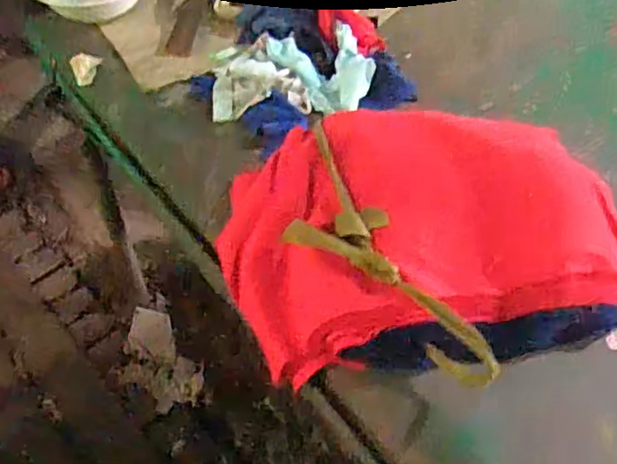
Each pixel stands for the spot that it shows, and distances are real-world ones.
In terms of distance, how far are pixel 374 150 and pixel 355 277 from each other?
17.4cm

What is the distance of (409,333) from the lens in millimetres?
594

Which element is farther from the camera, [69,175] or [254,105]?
[69,175]

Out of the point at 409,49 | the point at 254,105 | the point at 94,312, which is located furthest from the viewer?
the point at 94,312

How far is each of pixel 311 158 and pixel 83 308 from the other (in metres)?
1.194

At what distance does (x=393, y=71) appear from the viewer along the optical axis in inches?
34.58

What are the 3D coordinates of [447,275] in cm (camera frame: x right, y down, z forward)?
(14.4, 4.5, 62.3)

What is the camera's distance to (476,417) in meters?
0.570

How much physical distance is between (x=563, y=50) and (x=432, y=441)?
684 mm

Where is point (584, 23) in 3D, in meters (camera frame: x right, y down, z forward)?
(0.445, -0.337, 0.968)

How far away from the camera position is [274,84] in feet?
2.829

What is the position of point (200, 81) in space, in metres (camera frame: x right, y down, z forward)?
(-0.165, -0.230, 0.918)

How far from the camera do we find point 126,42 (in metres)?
0.967

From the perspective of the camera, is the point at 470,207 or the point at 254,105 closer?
the point at 470,207

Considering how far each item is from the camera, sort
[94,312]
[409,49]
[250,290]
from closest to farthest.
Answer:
[250,290] < [409,49] < [94,312]

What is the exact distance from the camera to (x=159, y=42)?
96.7 centimetres

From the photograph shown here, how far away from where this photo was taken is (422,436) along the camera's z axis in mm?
587

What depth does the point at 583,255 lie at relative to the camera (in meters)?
0.616

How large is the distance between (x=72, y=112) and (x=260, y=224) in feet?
1.462

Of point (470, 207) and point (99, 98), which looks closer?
point (470, 207)

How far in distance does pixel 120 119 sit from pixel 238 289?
1.181 feet

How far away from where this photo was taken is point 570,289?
24.15 inches

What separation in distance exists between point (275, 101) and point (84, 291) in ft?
3.602
